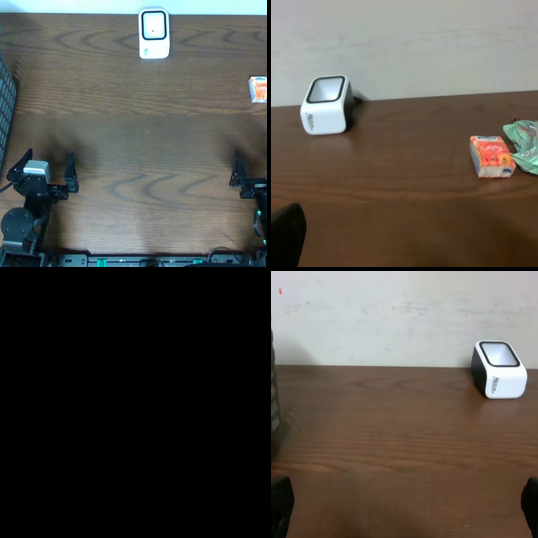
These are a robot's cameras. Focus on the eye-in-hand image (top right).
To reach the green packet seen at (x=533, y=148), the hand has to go right.
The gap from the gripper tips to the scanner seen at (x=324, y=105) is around 42.3 cm.
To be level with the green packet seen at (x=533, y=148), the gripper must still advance 23.5 cm.
